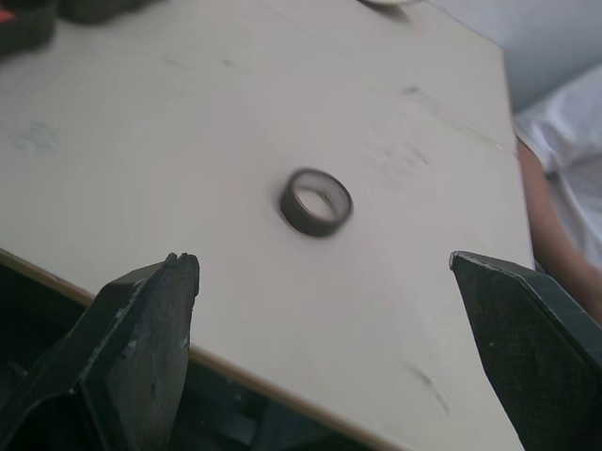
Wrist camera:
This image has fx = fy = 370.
The point at (148, 334) is at a depth of 6.6 centimeters.
The point at (544, 396) and the point at (332, 421) are 15.9 centimeters apart.
Checking the point at (522, 222) against the point at (18, 136), the one with less depth is the point at (18, 136).
In the depth comparison of the point at (544, 396) and the point at (483, 147), the closer one is the point at (544, 396).
The point at (318, 412) appears at a camera distance of 19.9 centimeters.
The depth at the point at (332, 421) is 20.0 centimeters.
Straight-line distance, the point at (522, 222) to the point at (148, 334): 42.1 centimeters.
In the real scene, the point at (483, 147) and the point at (18, 136) are separated by 46.3 centimeters, point to point.
